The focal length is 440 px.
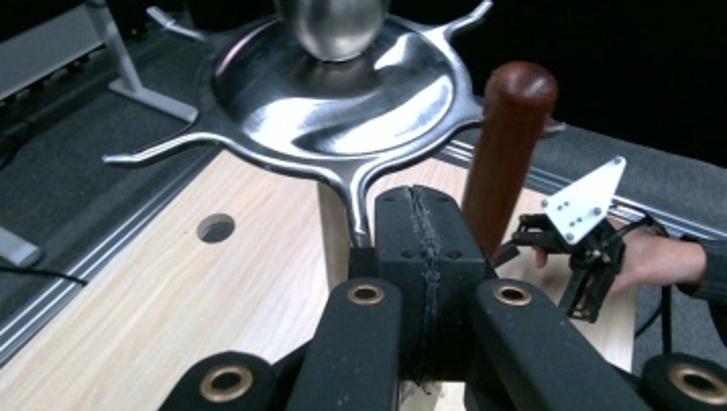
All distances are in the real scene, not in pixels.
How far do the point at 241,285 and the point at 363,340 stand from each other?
49.8 centimetres

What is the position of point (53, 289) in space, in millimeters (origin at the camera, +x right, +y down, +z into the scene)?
(-877, 240, 1262)

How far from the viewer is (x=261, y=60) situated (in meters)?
0.138

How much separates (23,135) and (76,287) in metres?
0.811

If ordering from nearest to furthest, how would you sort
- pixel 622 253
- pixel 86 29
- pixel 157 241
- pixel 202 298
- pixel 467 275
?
1. pixel 467 275
2. pixel 622 253
3. pixel 202 298
4. pixel 157 241
5. pixel 86 29

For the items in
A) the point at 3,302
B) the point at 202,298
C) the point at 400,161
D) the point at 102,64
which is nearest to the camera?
the point at 400,161

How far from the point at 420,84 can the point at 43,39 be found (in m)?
1.831

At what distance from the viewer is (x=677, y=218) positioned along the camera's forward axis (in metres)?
1.407

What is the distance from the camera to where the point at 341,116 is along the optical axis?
0.125 m

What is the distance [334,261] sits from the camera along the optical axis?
22.1 centimetres

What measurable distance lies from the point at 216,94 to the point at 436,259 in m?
0.086

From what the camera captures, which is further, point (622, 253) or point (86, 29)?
point (86, 29)

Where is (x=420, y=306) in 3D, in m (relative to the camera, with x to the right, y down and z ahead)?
(0.011, 0.019, 0.082)

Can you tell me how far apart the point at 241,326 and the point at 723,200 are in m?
1.676

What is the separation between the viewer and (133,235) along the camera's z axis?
4.549 feet

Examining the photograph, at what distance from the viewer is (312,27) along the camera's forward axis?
0.116 m

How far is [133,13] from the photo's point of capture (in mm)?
2115

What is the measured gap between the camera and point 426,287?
0.082 meters

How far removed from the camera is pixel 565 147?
1.625 meters

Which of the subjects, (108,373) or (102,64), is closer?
(108,373)

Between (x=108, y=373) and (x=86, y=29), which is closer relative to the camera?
(x=108, y=373)

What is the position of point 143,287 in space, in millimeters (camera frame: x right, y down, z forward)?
(-261, 98, 530)

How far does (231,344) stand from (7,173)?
156.0 centimetres
